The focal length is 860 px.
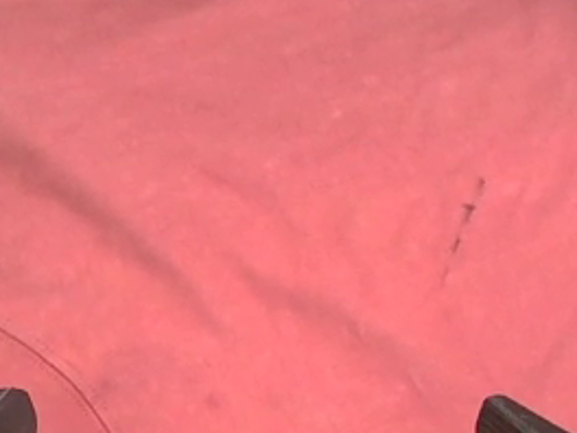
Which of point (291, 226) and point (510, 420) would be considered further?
point (291, 226)

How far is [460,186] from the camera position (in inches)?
13.93

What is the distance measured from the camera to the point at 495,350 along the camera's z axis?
33.6 centimetres

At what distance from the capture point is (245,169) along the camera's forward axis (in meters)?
0.335

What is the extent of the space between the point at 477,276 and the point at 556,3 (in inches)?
5.36

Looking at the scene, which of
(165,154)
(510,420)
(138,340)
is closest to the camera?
(510,420)

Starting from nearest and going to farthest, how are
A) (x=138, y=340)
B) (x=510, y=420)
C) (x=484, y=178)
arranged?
(x=510, y=420), (x=138, y=340), (x=484, y=178)

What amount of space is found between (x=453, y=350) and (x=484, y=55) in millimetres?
130

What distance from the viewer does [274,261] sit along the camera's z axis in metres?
0.326

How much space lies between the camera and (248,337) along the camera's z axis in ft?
1.030

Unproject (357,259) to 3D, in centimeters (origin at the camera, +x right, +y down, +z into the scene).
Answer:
(2.7, 1.7, 33.4)

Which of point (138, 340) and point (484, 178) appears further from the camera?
point (484, 178)

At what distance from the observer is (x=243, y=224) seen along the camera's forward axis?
1.074 feet

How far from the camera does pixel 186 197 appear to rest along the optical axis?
12.82 inches

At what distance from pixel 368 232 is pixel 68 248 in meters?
0.115

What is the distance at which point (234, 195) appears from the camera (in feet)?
1.083

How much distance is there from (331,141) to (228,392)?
0.109 m

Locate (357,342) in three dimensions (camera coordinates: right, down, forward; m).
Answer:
(0.026, 0.048, 0.324)

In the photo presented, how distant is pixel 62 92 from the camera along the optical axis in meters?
0.328

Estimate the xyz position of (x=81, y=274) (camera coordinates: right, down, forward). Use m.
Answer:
(-0.074, 0.021, 0.306)

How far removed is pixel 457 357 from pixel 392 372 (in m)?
0.028

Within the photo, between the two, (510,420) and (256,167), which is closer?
(510,420)

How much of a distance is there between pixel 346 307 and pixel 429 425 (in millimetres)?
54
